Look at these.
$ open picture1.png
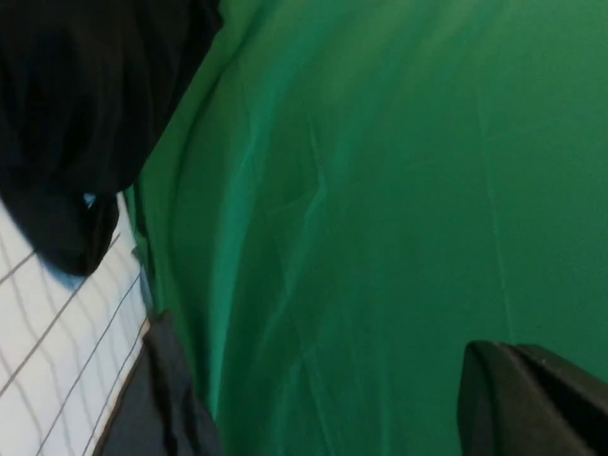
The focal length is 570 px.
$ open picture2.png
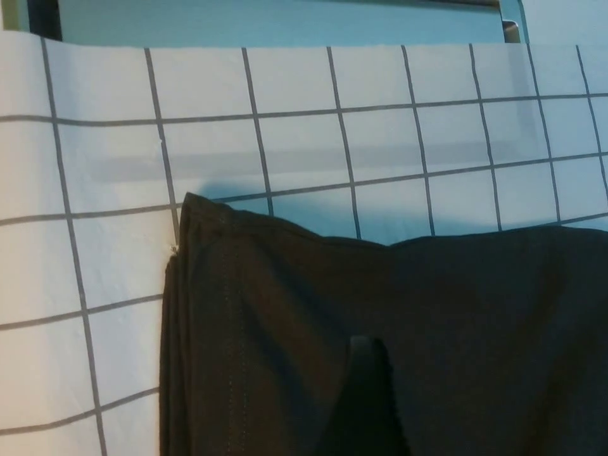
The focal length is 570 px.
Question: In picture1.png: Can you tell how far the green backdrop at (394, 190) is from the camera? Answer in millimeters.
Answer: 635

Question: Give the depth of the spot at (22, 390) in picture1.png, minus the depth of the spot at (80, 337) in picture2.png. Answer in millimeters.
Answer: 135

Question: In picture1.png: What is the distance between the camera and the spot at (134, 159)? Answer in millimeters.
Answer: 406

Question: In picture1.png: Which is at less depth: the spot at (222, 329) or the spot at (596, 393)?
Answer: spot at (596, 393)

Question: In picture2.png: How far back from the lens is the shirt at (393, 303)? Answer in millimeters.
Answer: 274

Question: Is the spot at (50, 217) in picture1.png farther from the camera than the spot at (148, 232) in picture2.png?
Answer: Yes

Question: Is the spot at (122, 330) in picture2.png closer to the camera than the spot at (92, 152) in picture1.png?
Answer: Yes

